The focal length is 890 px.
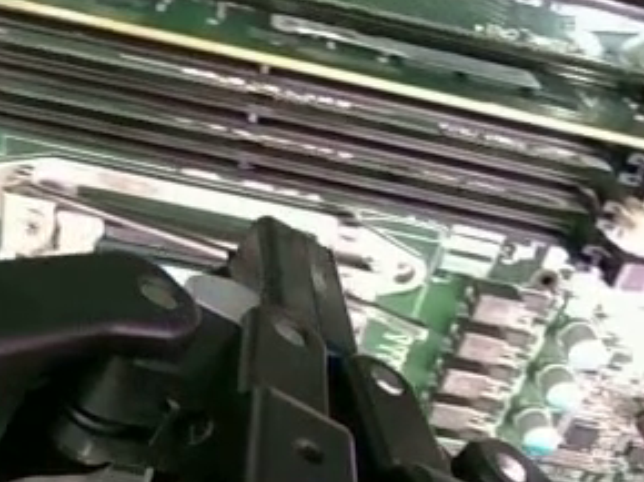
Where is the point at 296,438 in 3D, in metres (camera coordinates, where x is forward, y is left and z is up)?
(0.090, 0.003, -0.021)

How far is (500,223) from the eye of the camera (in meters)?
0.190

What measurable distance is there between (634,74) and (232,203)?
0.270ft

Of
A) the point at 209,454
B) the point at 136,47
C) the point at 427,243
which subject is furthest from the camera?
the point at 427,243

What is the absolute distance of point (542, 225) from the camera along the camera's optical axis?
0.191 meters

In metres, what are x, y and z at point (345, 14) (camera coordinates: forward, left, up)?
(0.168, -0.004, 0.041)

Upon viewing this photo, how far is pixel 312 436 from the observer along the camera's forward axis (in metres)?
0.093

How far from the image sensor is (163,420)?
4.21 inches

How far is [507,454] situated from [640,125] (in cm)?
6.7

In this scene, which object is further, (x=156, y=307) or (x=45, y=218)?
(x=45, y=218)

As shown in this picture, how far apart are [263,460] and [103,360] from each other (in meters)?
0.027

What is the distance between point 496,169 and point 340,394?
0.267 ft

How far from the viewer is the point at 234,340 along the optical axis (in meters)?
0.115

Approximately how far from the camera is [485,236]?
0.198 m

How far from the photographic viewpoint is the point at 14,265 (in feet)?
0.324

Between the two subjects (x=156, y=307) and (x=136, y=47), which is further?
(x=136, y=47)

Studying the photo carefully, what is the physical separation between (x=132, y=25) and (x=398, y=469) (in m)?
0.080

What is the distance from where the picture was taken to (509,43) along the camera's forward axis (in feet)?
0.579

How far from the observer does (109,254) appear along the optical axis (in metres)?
0.112

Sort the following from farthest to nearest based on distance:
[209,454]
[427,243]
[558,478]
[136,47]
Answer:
[558,478] → [427,243] → [136,47] → [209,454]

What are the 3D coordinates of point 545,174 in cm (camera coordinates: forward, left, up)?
(18.5, -4.4, 1.3)

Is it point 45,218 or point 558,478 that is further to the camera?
point 558,478

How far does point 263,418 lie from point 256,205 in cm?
10.2
